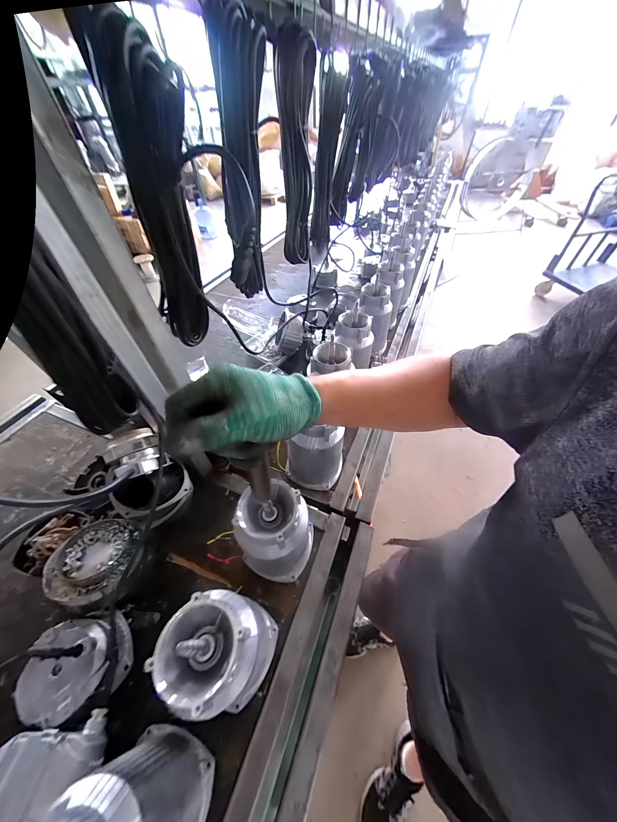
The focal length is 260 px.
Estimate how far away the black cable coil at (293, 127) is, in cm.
55.7
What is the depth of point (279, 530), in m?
0.420
